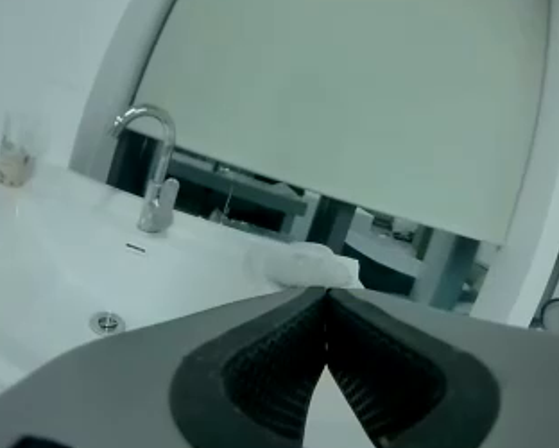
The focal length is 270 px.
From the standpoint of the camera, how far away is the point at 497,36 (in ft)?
2.21

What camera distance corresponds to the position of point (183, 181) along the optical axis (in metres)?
1.26

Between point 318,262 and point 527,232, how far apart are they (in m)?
0.95

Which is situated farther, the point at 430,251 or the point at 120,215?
the point at 430,251

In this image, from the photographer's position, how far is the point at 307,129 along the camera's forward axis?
0.73 meters

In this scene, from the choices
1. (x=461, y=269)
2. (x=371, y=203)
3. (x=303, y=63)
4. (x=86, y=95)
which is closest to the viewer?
(x=86, y=95)

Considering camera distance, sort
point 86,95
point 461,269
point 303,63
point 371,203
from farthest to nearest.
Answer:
point 461,269, point 371,203, point 303,63, point 86,95

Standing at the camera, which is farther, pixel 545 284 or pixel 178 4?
pixel 545 284

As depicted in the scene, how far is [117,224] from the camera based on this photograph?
20.91 inches

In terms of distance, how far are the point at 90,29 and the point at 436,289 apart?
5.640ft

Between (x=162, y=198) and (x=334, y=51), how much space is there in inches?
24.05

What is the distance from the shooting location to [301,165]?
0.76m

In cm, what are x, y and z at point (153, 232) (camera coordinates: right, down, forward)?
(-25.4, 2.3, 54.4)

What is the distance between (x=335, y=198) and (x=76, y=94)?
734mm

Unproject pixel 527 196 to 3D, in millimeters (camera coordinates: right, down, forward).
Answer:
(1016, -60, 850)

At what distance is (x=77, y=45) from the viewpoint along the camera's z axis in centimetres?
48.3

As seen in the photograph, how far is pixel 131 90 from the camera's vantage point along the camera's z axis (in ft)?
2.21

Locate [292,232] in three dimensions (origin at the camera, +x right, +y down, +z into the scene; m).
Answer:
(0.067, 0.042, 1.391)

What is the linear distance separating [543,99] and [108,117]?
1638mm

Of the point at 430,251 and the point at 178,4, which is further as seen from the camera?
the point at 430,251

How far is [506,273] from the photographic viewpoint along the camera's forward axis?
36.10 inches

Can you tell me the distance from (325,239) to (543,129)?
104.5 centimetres

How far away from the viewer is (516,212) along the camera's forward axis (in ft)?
2.93
